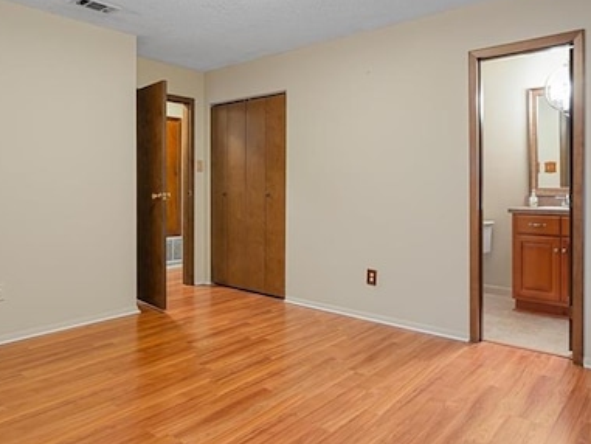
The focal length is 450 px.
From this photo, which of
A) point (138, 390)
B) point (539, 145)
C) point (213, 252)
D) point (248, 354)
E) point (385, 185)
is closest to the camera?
point (138, 390)

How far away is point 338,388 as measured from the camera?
259 centimetres

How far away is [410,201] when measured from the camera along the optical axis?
3.60 m

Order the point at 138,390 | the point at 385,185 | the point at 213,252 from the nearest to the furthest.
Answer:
the point at 138,390 → the point at 385,185 → the point at 213,252

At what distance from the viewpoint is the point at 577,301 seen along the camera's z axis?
2.84 metres

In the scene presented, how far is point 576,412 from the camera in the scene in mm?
2283

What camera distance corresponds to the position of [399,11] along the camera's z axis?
10.9 feet

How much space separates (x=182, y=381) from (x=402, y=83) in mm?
2698

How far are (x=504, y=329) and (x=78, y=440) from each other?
3.05 m

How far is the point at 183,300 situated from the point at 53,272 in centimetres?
132

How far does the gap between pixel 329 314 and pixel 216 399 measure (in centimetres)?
183

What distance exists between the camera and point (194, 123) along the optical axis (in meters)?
5.24

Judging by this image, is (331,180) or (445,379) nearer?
(445,379)

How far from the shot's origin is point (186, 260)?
5346 millimetres

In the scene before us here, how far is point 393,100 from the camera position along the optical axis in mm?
3652

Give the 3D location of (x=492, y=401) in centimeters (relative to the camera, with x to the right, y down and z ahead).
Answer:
(104, 94, 242)

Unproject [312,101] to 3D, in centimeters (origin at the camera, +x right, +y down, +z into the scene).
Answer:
(17, -116, 424)

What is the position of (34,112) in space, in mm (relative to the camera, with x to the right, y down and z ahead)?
(-1979, -843, 3475)

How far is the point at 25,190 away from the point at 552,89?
470 centimetres

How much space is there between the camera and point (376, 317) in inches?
153

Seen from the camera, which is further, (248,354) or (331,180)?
(331,180)

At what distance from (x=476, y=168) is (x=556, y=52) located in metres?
2.01

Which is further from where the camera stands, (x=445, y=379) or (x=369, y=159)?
(x=369, y=159)
